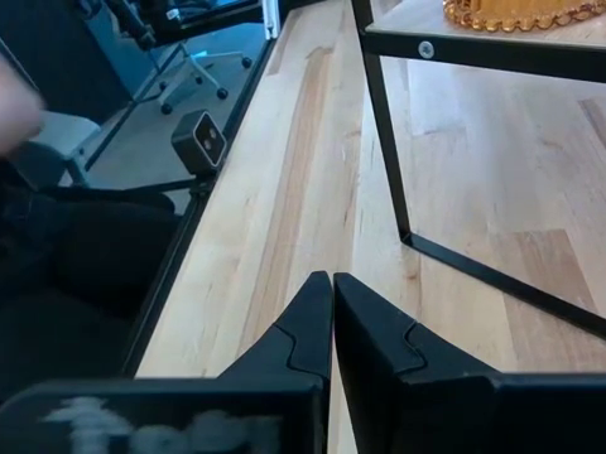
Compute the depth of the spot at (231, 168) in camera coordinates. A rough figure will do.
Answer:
Approximately 41 centimetres.
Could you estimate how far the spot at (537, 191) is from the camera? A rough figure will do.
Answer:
Approximately 28 centimetres.
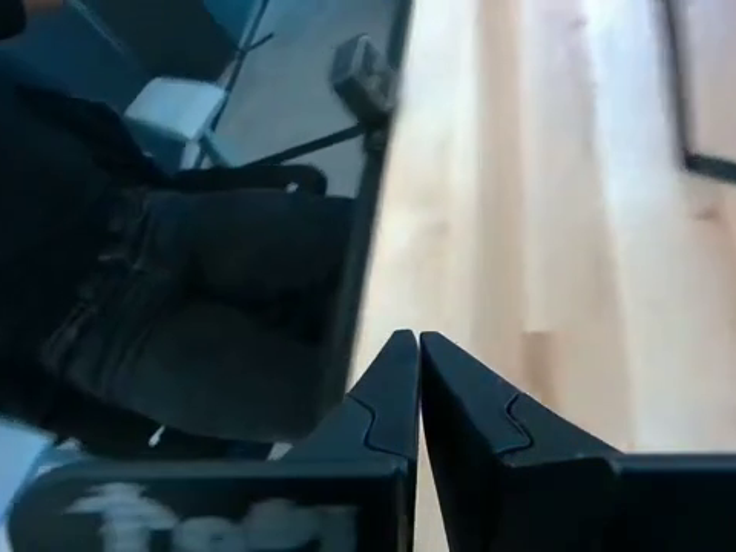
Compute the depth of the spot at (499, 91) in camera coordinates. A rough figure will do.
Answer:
Approximately 33 centimetres.
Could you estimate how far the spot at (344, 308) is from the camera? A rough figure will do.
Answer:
Approximately 31 centimetres.
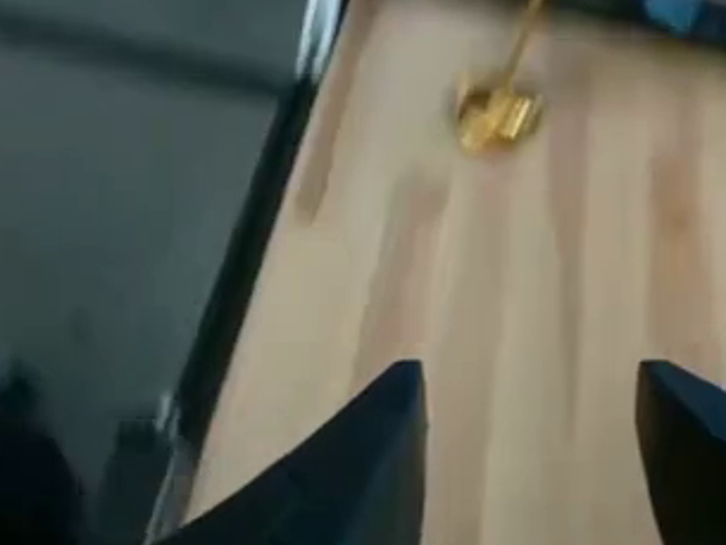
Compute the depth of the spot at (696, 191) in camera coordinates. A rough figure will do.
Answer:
Approximately 51 centimetres.
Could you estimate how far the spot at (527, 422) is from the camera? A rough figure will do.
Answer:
Approximately 42 centimetres.
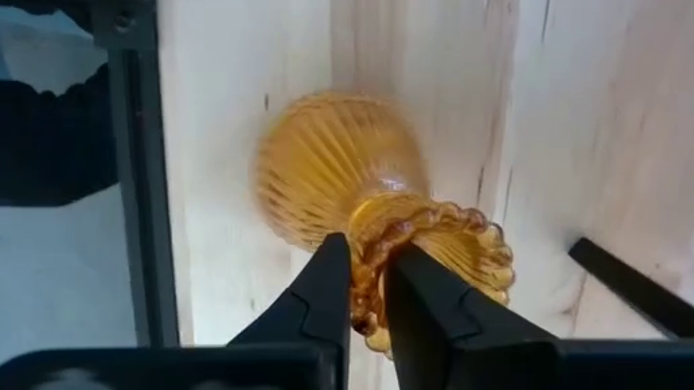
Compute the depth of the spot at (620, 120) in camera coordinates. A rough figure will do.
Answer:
Approximately 17 centimetres.
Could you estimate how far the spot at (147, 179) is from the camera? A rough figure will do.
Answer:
Approximately 18 centimetres.
